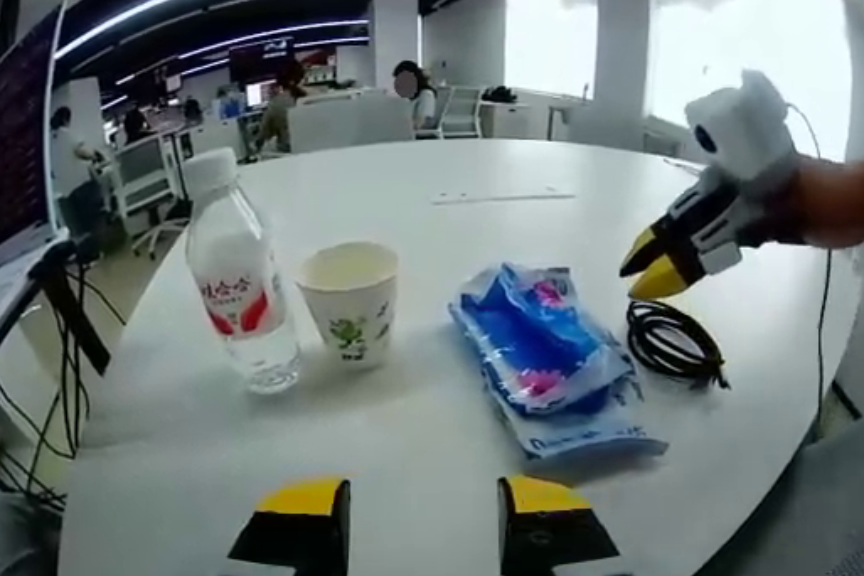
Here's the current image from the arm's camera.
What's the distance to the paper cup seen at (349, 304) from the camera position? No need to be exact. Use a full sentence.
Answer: From where the picture was taken, the paper cup seen at (349, 304) is about 23 centimetres away.
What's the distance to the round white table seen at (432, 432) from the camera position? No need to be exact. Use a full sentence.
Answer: From where the picture was taken, the round white table seen at (432, 432) is about 23 centimetres away.
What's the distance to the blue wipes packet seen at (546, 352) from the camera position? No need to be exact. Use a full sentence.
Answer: From where the picture was taken, the blue wipes packet seen at (546, 352) is about 25 centimetres away.
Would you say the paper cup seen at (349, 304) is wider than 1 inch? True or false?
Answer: True
